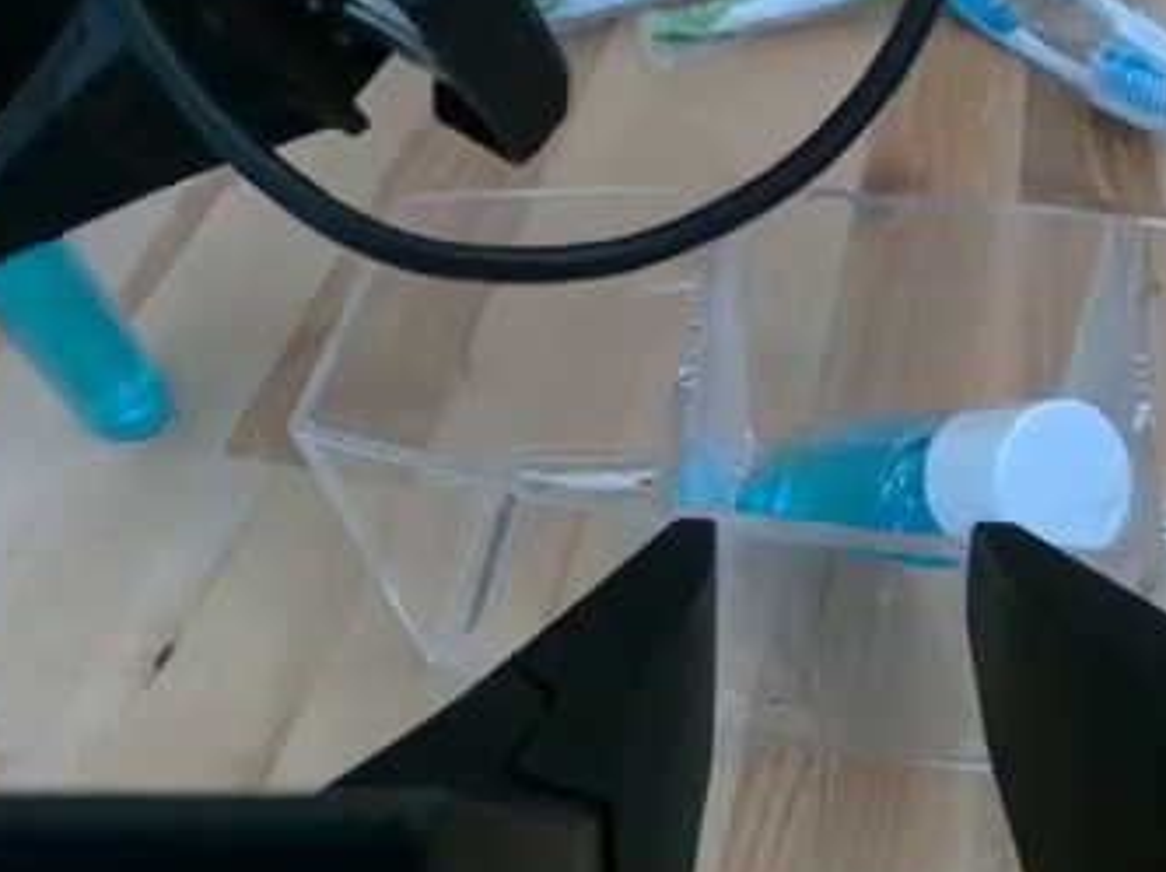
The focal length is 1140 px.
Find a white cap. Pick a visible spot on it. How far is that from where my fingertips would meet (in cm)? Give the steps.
Where the fingertips would meet: at (845, 563), depth ≈ 10.9 cm
White cap: at (1027, 467), depth ≈ 14.7 cm
Ahead = object depth − fingertip depth = 14.7 − 10.9 = 3.8 cm
Right of the fingertips ≈ 2.7 cm
Down from the fingertips ≈ -0.6 cm
Distance = √(ahead² + right² + down²) = √(3.8² + 2.7² + (-0.6)²) = 4.7 cm
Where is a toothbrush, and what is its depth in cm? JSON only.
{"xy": [590, 1], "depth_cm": 36.7}
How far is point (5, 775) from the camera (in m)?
0.216
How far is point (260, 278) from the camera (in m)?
0.299
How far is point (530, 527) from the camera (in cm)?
24.9
